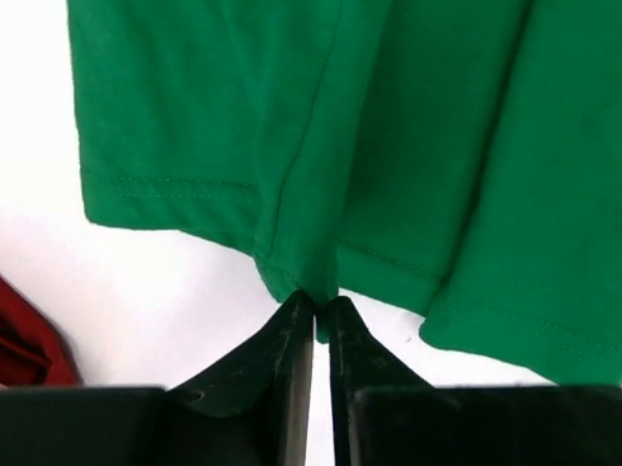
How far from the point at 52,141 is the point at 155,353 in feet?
0.364

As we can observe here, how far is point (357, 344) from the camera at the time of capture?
0.322 ft

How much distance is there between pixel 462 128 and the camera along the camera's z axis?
0.155 m

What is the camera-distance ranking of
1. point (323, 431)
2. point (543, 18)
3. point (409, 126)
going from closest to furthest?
point (543, 18), point (409, 126), point (323, 431)

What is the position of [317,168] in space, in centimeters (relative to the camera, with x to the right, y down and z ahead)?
(0.2, -1.9, 15.1)

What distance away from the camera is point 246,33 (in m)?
0.152

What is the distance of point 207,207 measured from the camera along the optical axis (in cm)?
19.1

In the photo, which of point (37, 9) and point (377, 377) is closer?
point (377, 377)

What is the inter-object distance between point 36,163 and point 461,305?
17.6 centimetres

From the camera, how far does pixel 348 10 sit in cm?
14.1

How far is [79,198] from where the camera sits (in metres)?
0.209

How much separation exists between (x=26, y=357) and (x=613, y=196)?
0.887ft

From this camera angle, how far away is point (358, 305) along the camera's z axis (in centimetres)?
20.1

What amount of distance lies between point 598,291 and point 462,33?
10.0 cm

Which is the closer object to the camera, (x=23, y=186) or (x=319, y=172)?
(x=319, y=172)

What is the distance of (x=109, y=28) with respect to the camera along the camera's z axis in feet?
0.539

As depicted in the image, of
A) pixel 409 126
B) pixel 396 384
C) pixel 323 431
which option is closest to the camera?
pixel 396 384

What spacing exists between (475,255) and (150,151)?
12.4 cm

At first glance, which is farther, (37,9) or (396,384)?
(37,9)

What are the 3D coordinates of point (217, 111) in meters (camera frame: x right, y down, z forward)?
(-0.032, -0.041, 0.172)

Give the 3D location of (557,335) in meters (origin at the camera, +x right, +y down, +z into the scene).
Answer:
(0.092, 0.038, 0.178)

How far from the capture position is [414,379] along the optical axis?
3.26 inches

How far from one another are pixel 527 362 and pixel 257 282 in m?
0.111
